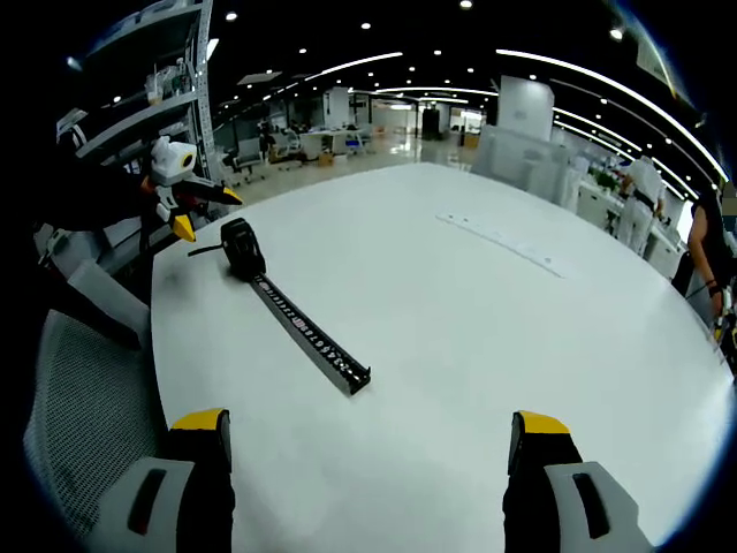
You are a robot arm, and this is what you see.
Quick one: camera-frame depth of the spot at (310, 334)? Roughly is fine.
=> The spot at (310, 334) sits about 25 centimeters away.
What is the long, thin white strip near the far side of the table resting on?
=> The strip is resting on the white tabletop.
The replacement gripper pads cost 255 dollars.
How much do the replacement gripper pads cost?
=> 255 dollars
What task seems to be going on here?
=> Handling a tape measure
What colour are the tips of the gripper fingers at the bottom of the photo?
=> The tips of the gripper fingers are yellow.
